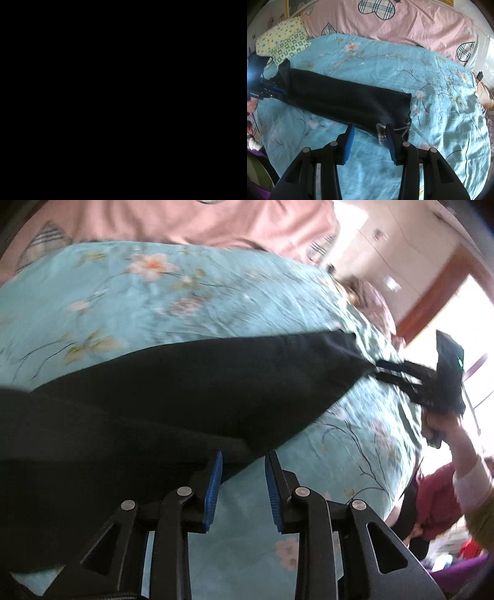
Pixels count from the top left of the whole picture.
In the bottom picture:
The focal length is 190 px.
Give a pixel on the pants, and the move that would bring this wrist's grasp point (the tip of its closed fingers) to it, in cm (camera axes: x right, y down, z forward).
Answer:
(186, 391), offset (-5.7, -4.9, 5.2)

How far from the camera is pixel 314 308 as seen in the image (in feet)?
1.250

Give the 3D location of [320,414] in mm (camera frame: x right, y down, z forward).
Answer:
(96, 11, 226)

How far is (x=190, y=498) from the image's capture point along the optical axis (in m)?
0.071

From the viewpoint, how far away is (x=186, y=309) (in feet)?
0.799

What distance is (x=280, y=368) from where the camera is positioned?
0.239 meters

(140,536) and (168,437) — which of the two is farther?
(168,437)

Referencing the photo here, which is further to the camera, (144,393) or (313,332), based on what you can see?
(313,332)

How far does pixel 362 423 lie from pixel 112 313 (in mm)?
409

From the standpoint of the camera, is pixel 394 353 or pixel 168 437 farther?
pixel 394 353

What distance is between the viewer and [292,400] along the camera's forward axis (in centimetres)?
22.0

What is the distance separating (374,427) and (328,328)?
0.226 m

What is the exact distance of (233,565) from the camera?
13.0 cm

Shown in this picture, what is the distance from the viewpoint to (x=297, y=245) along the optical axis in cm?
50.4

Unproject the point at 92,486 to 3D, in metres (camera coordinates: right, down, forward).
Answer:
(-0.126, 0.069, 0.110)

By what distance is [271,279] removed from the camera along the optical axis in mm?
386

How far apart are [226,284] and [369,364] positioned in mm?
327

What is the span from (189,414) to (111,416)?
76 mm
